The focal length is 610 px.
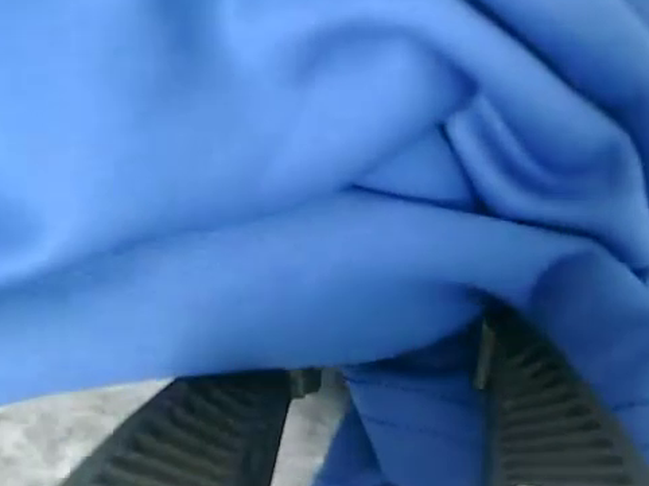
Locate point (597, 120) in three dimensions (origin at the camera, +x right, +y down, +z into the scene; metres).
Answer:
(0.047, -0.021, 0.102)

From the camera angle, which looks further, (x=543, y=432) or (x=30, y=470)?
(x=30, y=470)

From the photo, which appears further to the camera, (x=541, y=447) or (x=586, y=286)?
(x=586, y=286)

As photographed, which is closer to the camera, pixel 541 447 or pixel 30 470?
pixel 541 447

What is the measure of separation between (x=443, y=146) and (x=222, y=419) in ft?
0.195

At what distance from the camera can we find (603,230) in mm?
107

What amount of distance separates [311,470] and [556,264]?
6.1 centimetres

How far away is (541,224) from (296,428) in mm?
60

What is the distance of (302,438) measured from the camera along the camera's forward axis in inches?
4.64

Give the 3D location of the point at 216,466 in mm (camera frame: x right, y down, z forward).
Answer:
(-15, 32, 89)

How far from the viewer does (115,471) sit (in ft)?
0.281

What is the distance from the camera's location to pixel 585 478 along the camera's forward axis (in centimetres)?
8.2

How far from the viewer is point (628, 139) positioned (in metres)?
0.104

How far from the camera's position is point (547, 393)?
0.321 ft

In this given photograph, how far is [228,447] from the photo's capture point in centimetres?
9.2

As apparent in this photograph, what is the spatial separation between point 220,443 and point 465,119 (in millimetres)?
66

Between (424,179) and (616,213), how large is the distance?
3.5 cm

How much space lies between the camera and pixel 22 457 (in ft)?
0.390

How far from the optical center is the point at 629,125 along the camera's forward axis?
0.343 feet

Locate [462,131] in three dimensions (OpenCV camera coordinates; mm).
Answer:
(24, -20, 105)

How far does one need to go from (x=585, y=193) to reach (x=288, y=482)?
78mm
